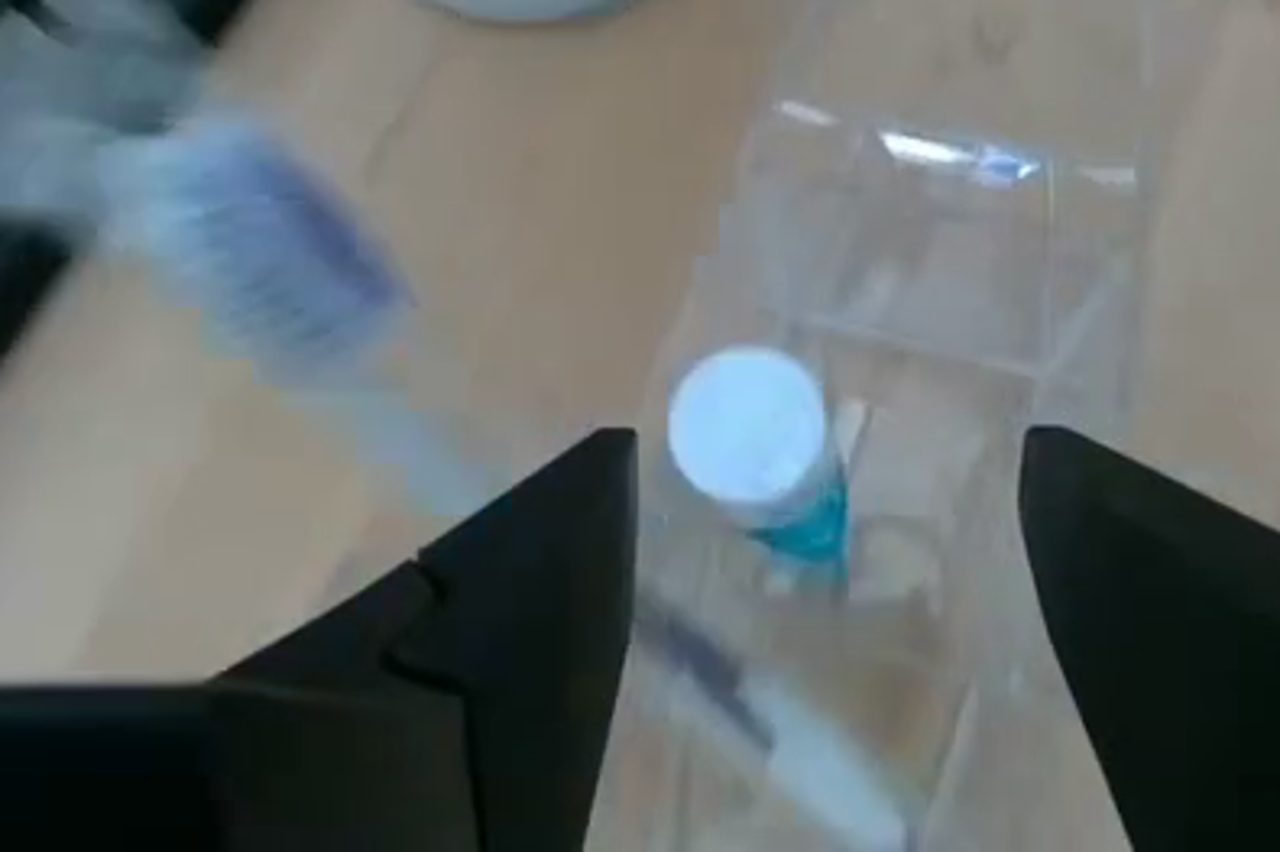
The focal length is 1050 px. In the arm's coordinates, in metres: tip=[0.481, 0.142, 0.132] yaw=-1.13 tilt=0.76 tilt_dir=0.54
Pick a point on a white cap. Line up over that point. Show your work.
White cap: at (743, 403)
Where the gripper would land: (836, 604)
Gap right in the image ≈ -0.011 m
Gap up in the image ≈ 0.017 m
Image right, in the arm's axes = (cos(yaw), sin(yaw)) = (cos(-1.13), sin(-1.13)) = (0.427, -0.904)
Image up, in the arm's axes = (-sin(yaw), cos(yaw)) = (0.904, 0.427)
Move = gap right × image right + gap up × image up = -0.011 × (0.427, -0.904) + 0.017 × (0.904, 0.427) = (0.011, 0.017) m
Goal = tip + move = (0.481, 0.142) + (0.011, 0.017) = (0.492, 0.159) m
Length of the move = √(0.011² + 0.017²) = 0.02025 m
Lined up to begin with (within 0.02 m)? 0.02025 ≥ 0.02, so no
